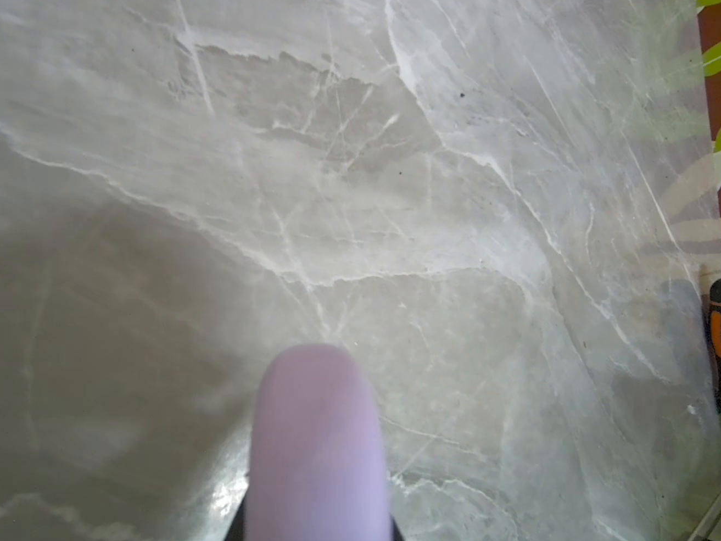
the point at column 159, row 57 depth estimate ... 110 millimeters.
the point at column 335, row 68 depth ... 153 millimeters.
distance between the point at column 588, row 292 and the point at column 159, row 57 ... 275 millimeters.
